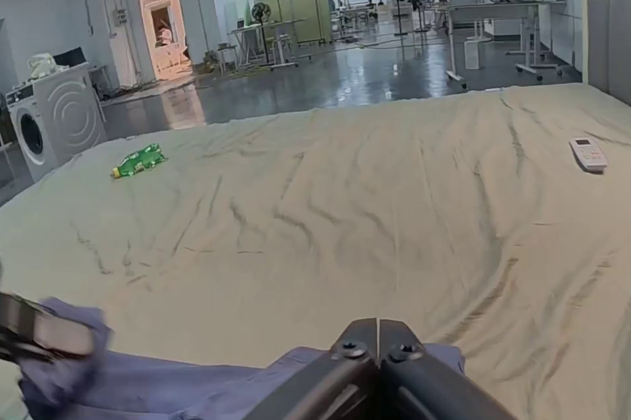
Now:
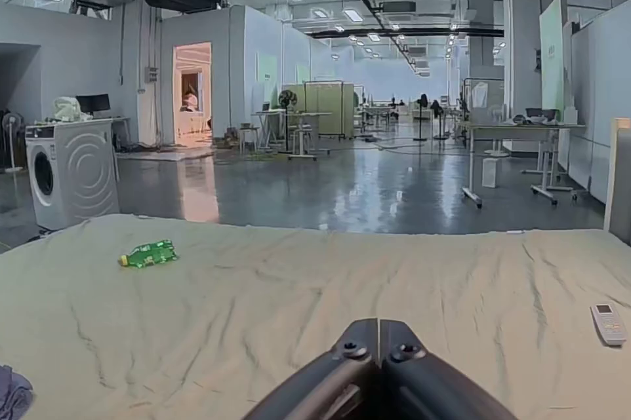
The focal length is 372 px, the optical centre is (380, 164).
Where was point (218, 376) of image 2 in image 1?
[208, 238]
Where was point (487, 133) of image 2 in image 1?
[464, 14]
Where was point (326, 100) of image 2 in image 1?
[301, 8]
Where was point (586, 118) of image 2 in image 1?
out of view
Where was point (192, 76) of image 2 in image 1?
[162, 11]
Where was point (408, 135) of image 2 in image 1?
[389, 31]
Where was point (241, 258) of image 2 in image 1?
[226, 145]
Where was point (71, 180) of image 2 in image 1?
[58, 132]
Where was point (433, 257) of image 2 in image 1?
[412, 116]
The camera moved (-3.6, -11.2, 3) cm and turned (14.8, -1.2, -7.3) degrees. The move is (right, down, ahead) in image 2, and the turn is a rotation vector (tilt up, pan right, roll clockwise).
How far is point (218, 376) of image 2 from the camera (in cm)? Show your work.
Match in image 1: (208, 238)
Lens distortion: too large to triangulate
Depth ~ 50.0 cm
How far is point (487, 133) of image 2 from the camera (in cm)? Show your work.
Match in image 1: (464, 14)
Lens distortion: too large to triangulate
Depth ~ 321.6 cm
